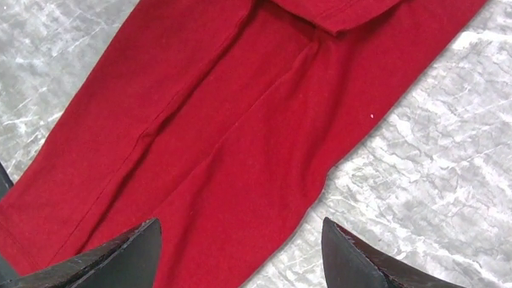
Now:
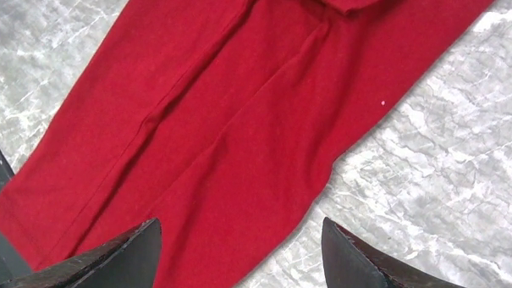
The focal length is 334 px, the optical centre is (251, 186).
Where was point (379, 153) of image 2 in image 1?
[369, 160]
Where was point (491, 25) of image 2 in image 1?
[469, 44]
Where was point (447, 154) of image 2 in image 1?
[432, 161]
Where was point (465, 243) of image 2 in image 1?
[449, 244]
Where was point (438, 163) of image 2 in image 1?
[424, 170]
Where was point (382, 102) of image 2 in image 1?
[371, 115]
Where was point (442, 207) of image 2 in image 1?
[428, 210]
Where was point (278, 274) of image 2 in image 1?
[273, 276]
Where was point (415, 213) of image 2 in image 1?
[403, 216]
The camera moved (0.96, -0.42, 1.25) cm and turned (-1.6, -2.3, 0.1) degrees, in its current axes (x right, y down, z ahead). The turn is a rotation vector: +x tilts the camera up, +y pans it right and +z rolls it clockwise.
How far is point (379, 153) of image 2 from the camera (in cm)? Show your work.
Same point in image 1: (369, 160)
Lens distortion: small
With the camera's turn undone = (369, 160) rotated by (1.6, 2.3, -0.1) degrees = (385, 150)
Disparity in x = 385 − 379 = 6 px, too small to triangulate
Estimated depth ≈ 26.8 cm
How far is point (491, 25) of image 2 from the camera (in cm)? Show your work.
Same point in image 1: (469, 44)
Lens distortion: small
With the camera's turn undone = (469, 44) rotated by (1.6, 2.3, -0.1) degrees = (491, 28)
Disparity in y = 28 − 25 = 3 px, too small to triangulate
Estimated depth ≈ 24.7 cm
